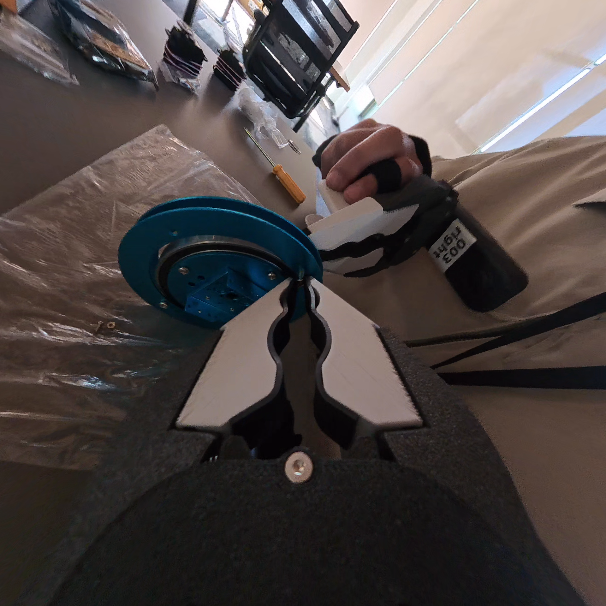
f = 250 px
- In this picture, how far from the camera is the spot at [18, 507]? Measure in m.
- Around 0.11 metres
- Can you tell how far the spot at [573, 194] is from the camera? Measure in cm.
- Around 23 centimetres
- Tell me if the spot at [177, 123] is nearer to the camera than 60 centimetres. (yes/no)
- Yes
